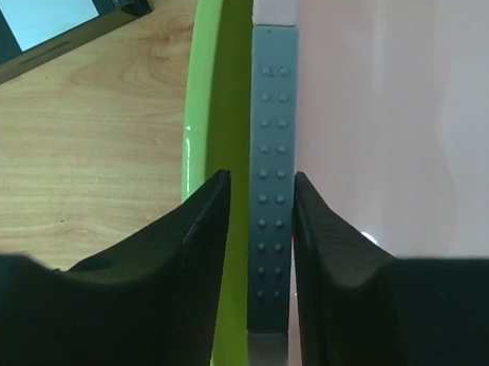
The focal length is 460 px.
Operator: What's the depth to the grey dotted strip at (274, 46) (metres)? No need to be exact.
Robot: about 0.11 m
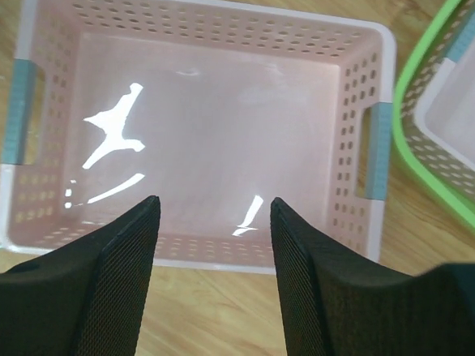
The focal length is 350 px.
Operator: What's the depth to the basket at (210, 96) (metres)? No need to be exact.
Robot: about 0.36 m
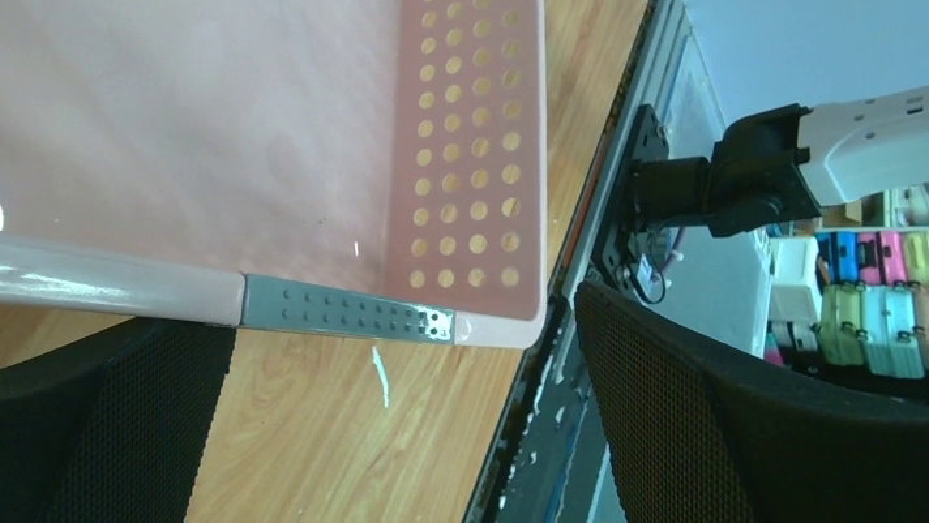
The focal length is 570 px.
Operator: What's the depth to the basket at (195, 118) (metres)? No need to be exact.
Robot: about 0.22 m
